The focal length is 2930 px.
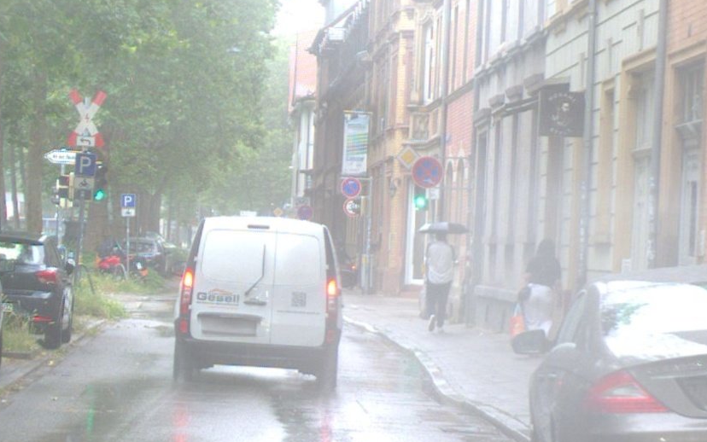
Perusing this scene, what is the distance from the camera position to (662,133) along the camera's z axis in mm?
35896

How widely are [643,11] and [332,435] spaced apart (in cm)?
894

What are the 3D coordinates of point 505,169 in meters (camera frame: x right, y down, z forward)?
(2.90, -0.98, 56.29)

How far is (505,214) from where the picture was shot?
56.2 m

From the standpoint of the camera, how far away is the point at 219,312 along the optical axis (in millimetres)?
30140

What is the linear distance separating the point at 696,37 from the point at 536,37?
1823cm

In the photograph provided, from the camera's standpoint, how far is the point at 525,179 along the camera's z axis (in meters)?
51.3

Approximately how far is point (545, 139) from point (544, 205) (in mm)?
1085

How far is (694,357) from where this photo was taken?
14.4 m

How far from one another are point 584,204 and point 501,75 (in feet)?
39.5

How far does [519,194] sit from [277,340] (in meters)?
22.9

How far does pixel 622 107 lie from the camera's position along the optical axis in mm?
38183

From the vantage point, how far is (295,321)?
30.1 m

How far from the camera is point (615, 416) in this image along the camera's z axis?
47.7 ft

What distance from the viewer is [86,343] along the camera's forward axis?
36126 millimetres

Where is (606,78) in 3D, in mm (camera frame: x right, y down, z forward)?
(3442, -1915, 39972)

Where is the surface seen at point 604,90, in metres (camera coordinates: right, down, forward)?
(3.42, -1.77, 39.84)
